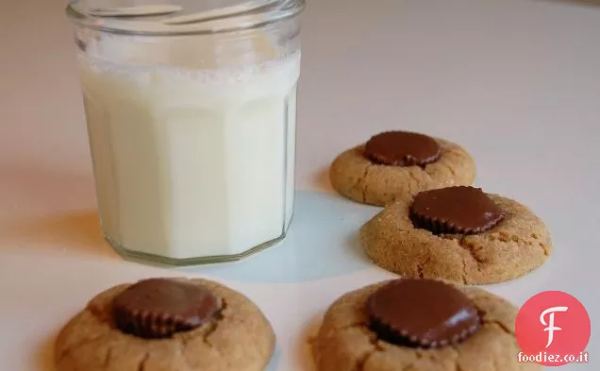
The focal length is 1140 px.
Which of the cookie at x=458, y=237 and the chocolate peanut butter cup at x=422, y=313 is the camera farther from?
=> The cookie.
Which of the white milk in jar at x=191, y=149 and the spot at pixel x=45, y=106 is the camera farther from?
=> The spot at pixel x=45, y=106.
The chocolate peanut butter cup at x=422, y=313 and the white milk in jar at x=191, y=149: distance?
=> Around 8.9 centimeters.
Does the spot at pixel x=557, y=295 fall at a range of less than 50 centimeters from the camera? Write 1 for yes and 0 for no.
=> 1
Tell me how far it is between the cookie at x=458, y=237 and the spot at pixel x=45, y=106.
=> Around 21.1 centimeters.
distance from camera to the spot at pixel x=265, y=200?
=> Around 36.3 centimeters.
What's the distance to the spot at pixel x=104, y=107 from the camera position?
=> Around 34.6 centimeters.
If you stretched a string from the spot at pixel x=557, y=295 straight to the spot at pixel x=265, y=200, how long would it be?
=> Around 9.5 centimeters.
